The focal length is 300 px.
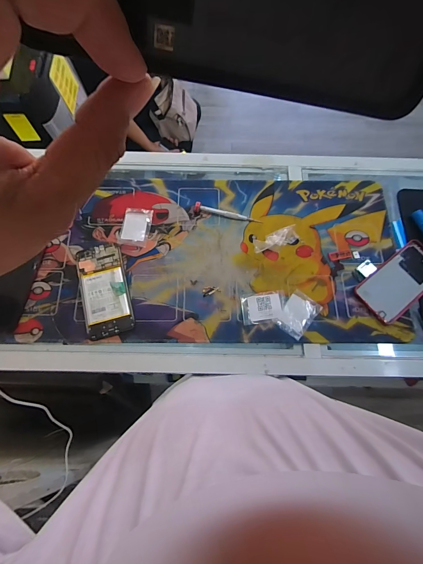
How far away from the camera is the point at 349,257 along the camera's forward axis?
0.506 meters

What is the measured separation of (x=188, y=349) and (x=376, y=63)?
39.9 centimetres

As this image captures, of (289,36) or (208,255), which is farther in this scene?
(208,255)

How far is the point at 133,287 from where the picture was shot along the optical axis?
480mm

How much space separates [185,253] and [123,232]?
0.114 metres

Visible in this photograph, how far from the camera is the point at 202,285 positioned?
48.7 centimetres

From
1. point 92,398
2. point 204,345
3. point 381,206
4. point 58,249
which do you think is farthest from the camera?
point 92,398

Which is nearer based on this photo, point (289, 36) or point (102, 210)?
point (289, 36)

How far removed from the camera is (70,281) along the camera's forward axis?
482 millimetres

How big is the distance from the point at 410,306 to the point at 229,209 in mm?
334

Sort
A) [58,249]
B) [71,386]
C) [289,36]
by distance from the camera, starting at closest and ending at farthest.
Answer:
[289,36], [58,249], [71,386]

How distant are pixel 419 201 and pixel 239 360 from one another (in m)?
0.731

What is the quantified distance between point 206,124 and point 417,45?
6.377ft

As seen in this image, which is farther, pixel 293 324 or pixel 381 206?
pixel 381 206

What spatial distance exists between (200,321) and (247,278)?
0.106 m

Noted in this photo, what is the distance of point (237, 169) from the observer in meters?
0.589

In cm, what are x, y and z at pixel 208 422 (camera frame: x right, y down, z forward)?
(-0.3, 13.1, 28.0)

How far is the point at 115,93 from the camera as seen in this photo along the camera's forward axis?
0.353 feet

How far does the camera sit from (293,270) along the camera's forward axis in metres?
0.499

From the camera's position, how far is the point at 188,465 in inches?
9.07

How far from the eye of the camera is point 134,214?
1.730ft

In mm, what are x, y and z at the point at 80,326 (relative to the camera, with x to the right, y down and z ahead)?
(-198, 67, 457)

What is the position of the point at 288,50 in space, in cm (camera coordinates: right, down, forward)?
(2.9, -8.6, 11.2)
